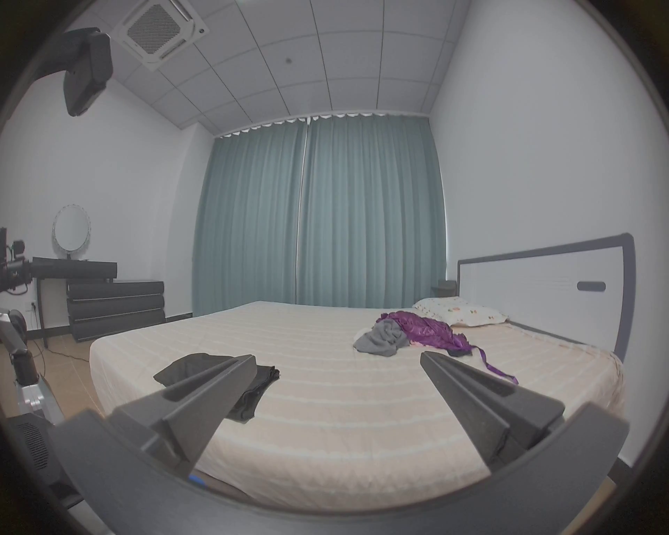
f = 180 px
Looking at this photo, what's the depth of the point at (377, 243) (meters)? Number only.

1.91

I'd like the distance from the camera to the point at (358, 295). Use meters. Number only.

1.93

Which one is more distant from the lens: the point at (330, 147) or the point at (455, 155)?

point at (330, 147)

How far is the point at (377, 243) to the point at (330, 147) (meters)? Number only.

1.35

